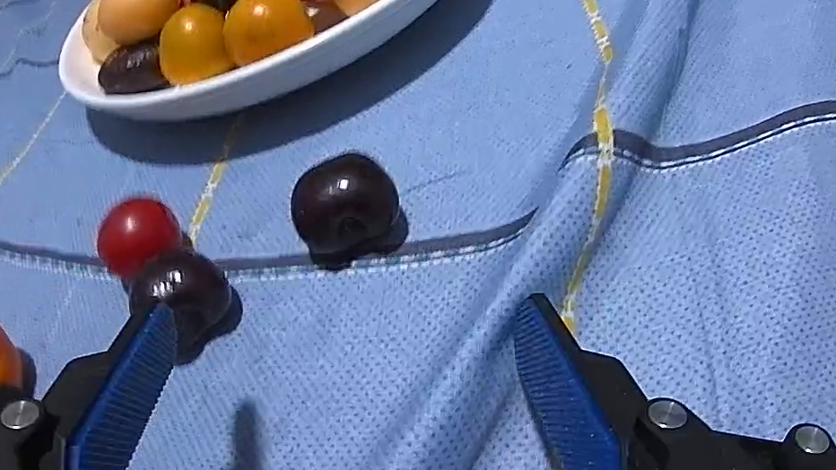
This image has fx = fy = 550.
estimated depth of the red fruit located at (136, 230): 7 inches
